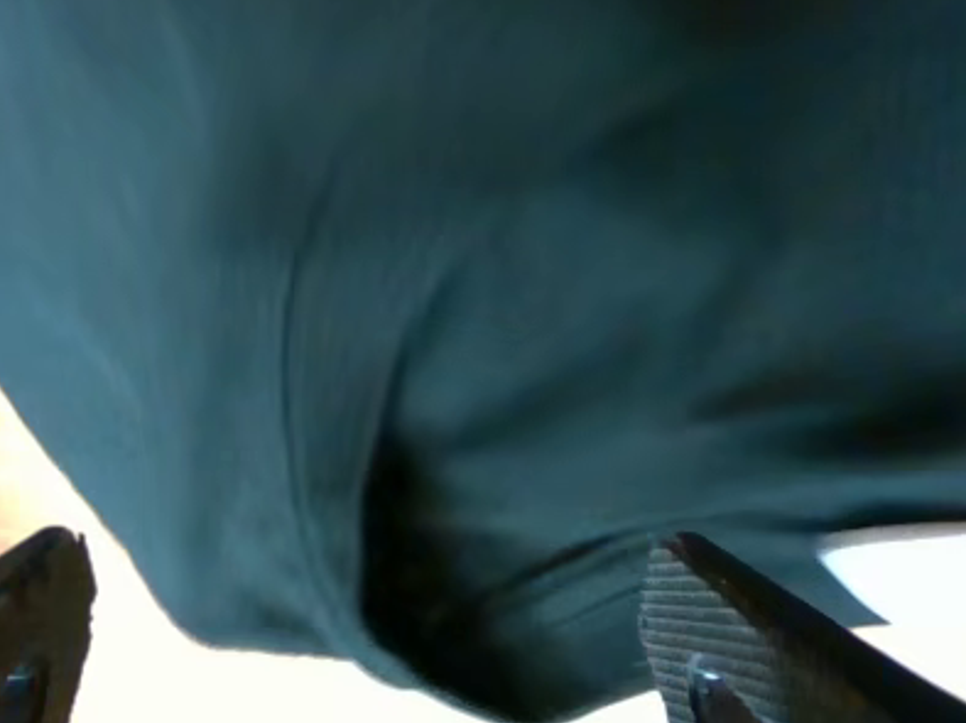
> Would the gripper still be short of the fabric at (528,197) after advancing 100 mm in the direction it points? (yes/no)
no
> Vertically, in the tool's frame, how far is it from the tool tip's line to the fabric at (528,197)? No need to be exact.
20 mm up
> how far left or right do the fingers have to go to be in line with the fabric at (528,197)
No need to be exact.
32 mm right
